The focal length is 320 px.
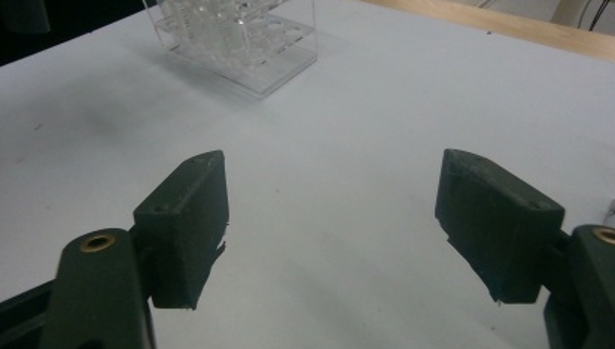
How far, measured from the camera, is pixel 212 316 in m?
0.167

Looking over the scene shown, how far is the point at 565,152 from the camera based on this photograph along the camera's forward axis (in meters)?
0.221

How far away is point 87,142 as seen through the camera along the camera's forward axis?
0.268 metres

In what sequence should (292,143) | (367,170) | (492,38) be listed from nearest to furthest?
(367,170), (292,143), (492,38)

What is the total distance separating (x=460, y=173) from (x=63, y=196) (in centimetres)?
25.9

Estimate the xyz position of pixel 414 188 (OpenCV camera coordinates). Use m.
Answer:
(0.070, 0.009, 0.211)

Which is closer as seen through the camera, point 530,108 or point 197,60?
point 530,108

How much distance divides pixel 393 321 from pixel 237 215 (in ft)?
0.362

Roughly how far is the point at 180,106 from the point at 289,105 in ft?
0.323

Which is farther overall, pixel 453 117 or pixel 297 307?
pixel 453 117

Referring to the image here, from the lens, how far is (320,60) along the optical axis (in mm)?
323

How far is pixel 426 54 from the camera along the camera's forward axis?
315 mm

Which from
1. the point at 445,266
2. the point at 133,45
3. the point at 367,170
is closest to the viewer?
the point at 445,266

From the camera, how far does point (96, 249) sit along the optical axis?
6.5cm

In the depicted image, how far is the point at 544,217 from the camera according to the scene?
69 mm

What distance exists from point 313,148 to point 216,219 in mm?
158

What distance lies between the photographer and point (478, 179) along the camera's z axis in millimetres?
82

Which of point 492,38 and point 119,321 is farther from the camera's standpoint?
point 492,38

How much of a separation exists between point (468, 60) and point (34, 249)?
37.1 centimetres

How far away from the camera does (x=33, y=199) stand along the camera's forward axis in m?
0.230

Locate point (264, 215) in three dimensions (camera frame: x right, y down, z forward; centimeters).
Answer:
(-2.7, 2.6, 20.6)

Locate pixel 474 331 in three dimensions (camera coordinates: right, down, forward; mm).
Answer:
(80, 75, 153)

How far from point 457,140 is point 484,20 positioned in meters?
0.249
